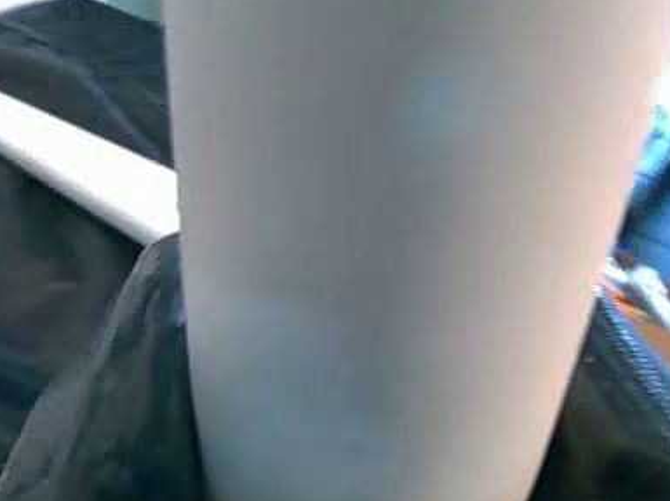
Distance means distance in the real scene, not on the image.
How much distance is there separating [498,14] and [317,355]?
2.7cm

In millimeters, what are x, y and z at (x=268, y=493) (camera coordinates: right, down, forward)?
(-6, 20, 59)

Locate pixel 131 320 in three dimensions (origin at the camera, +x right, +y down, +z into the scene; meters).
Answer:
(-0.019, 0.006, 0.063)

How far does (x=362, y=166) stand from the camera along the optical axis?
5.2cm

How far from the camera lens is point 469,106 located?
0.050m

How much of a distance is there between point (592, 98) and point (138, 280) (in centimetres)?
4.5

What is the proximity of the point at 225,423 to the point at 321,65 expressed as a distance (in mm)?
30

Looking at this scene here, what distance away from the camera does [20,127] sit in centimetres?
55.6

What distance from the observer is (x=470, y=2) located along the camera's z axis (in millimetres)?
46

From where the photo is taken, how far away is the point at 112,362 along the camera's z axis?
60 mm

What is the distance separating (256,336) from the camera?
54 mm

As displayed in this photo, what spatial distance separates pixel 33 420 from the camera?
5.9 cm

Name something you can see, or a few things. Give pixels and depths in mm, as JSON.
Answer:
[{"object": "leg", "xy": [394, 199], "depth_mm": 53}]

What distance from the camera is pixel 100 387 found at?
58mm

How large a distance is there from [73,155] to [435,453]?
20.82 inches
